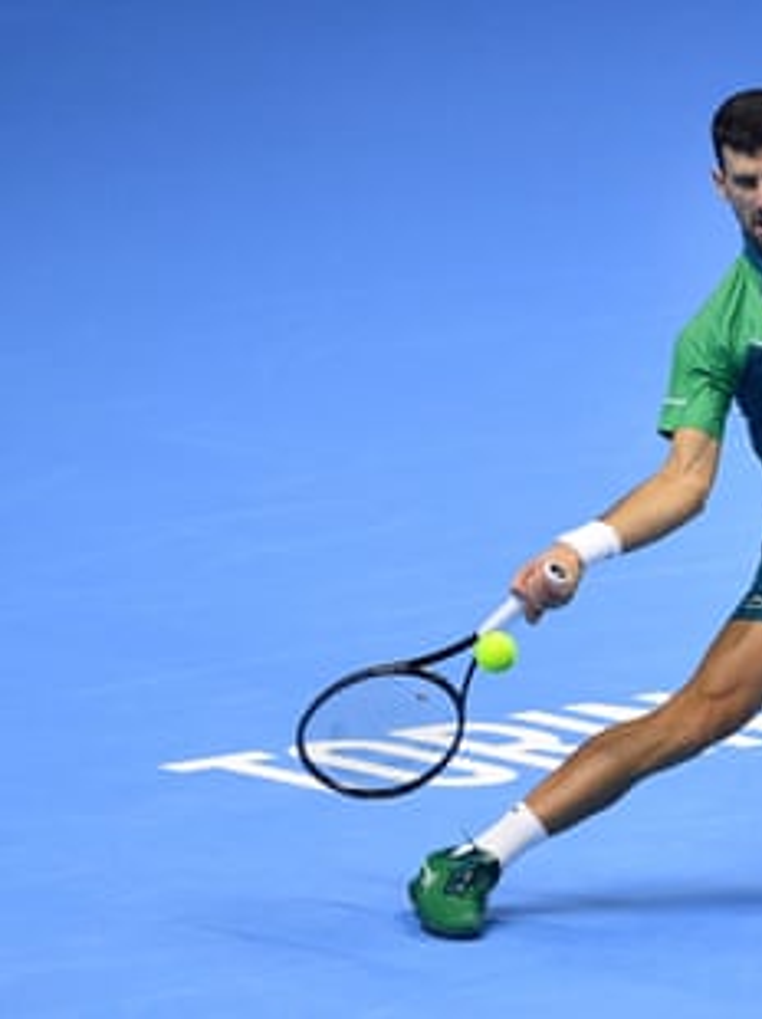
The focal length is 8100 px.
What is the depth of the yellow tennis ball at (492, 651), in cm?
1979.7
